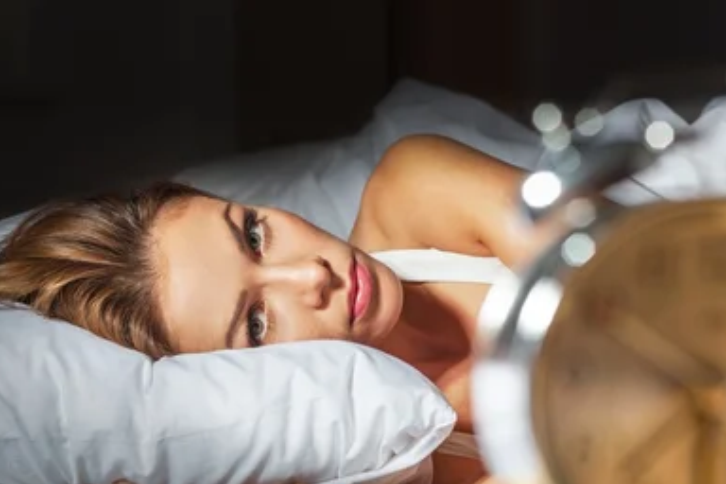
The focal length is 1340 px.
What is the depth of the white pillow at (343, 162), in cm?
140.5
